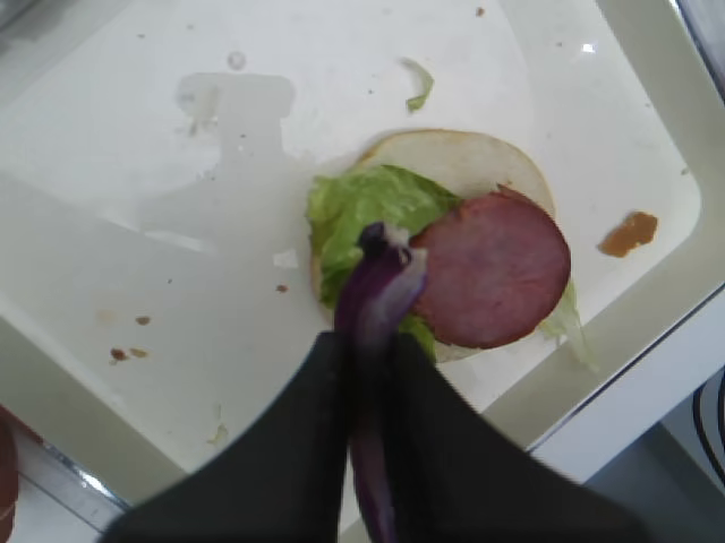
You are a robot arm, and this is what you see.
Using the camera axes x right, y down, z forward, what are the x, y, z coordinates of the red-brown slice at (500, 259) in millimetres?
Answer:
(47, 5, 192)
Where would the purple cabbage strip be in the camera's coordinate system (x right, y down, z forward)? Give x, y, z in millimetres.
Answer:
(4, 9, 111)
